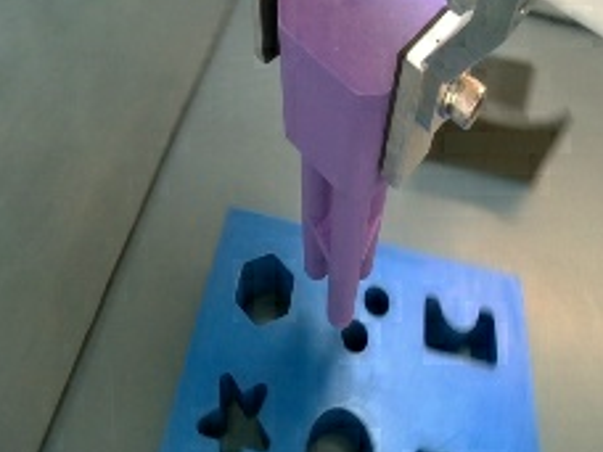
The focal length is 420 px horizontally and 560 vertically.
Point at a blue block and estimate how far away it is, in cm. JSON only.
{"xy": [432, 389], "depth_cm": 26.8}
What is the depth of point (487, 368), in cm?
27.6
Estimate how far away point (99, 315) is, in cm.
33.2
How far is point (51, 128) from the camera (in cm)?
31.5
